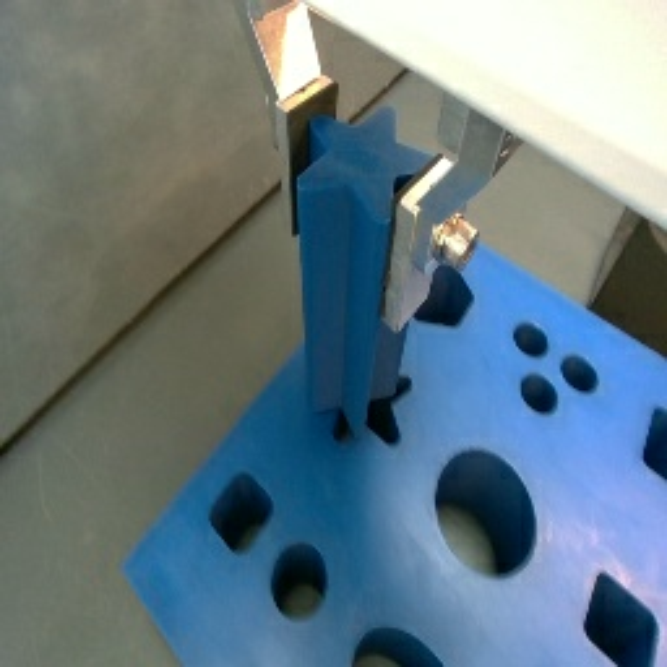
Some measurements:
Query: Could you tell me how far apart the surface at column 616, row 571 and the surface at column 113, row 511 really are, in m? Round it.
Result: The surface at column 616, row 571 and the surface at column 113, row 511 sit about 0.24 meters from each other.
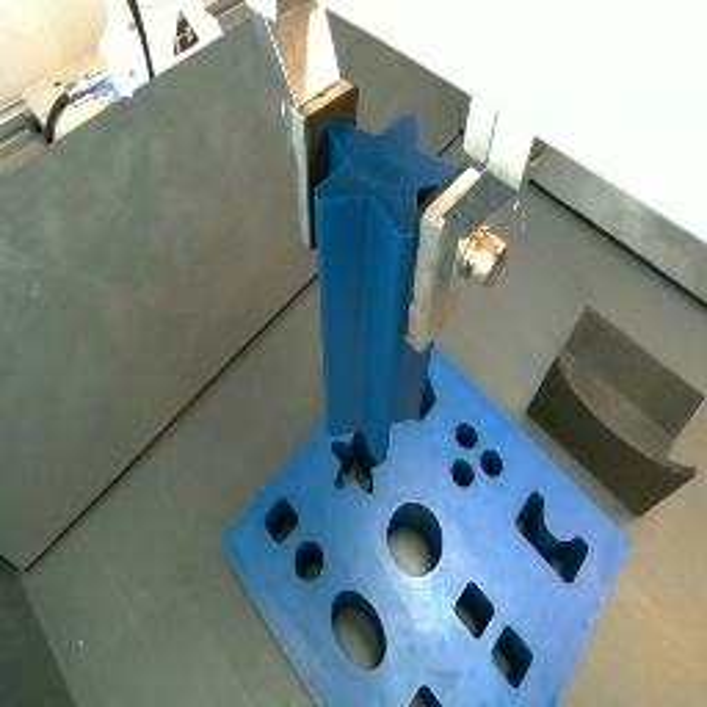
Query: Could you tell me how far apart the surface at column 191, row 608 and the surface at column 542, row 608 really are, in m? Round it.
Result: The surface at column 191, row 608 and the surface at column 542, row 608 sit about 0.28 meters from each other.
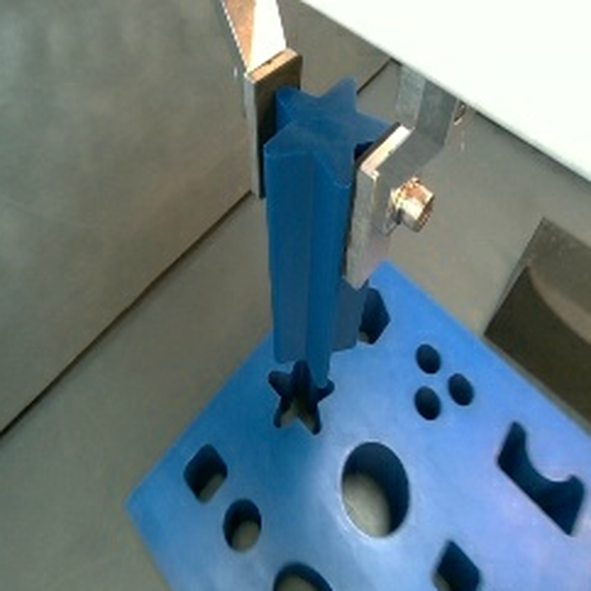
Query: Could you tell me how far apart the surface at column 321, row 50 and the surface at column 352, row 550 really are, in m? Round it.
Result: The surface at column 321, row 50 and the surface at column 352, row 550 sit about 0.42 meters from each other.
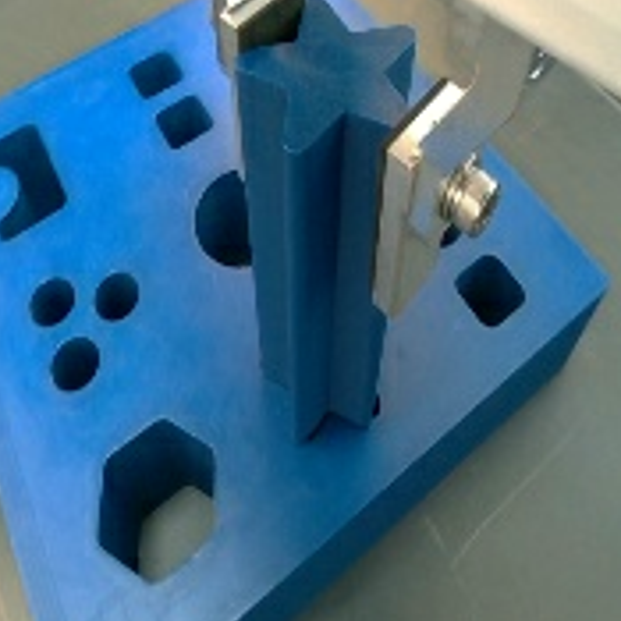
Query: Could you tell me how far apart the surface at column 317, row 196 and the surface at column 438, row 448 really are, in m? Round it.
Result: The surface at column 317, row 196 and the surface at column 438, row 448 sit about 0.11 meters from each other.
